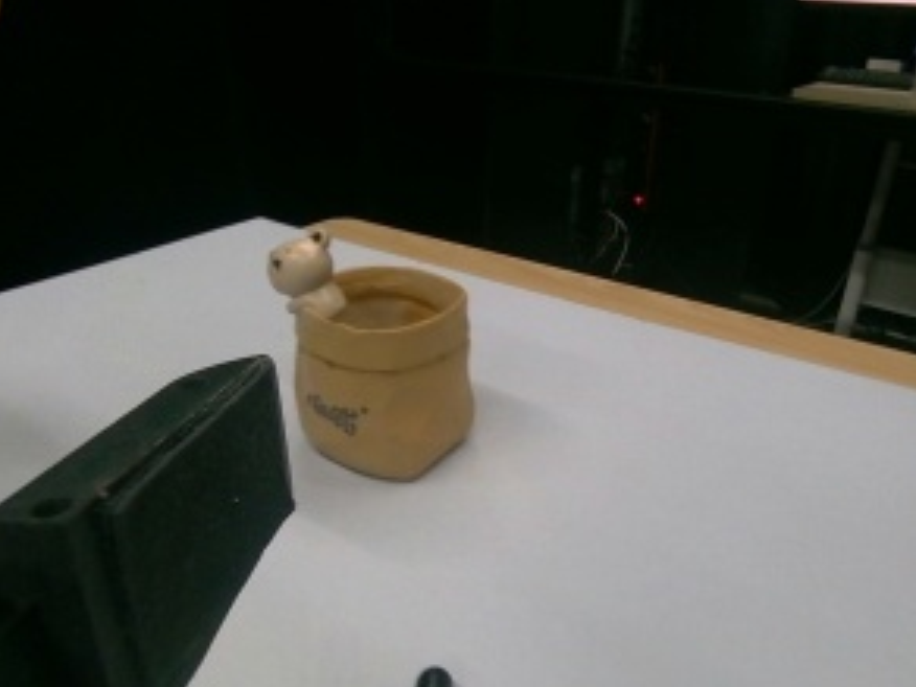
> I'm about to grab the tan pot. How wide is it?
7.5 cm
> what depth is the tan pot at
28.7 cm
